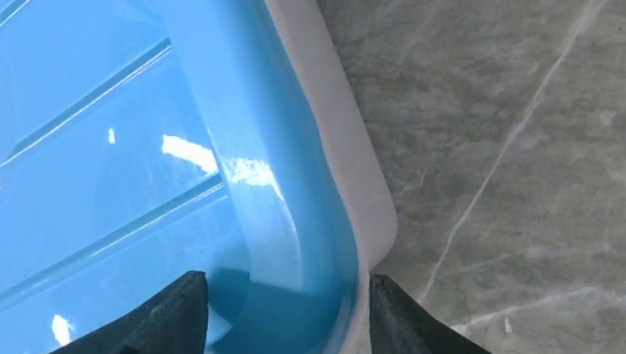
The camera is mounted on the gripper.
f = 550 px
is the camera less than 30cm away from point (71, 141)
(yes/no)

Yes

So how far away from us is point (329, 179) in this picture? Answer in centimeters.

14.4cm, roughly.

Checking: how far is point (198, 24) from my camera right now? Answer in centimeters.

That's 14.8cm.

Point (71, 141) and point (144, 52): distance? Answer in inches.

Roughly 1.5in in a straight line.

